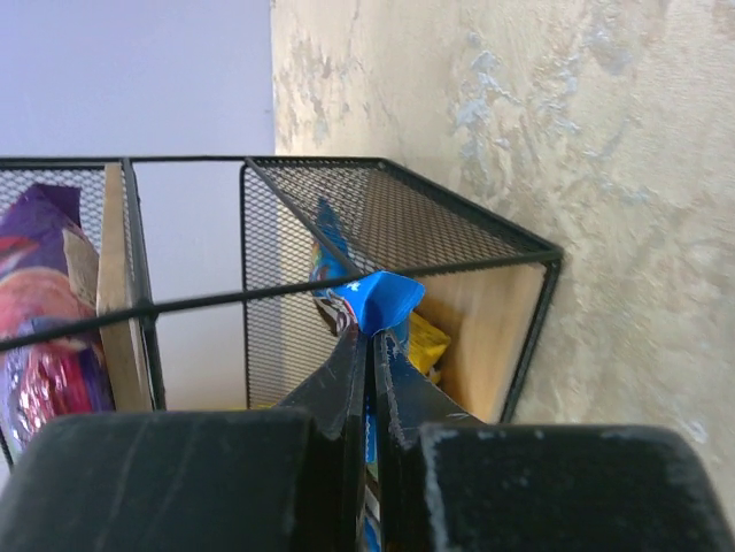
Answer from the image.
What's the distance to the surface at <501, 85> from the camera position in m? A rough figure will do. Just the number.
0.21
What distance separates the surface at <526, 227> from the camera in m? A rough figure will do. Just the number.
0.20
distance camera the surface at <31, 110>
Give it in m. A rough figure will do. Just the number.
0.41
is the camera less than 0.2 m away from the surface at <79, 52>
No
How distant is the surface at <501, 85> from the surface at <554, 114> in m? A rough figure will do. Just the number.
0.04
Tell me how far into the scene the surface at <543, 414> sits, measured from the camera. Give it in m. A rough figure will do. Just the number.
0.21
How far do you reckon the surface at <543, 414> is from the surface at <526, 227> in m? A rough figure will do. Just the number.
0.09
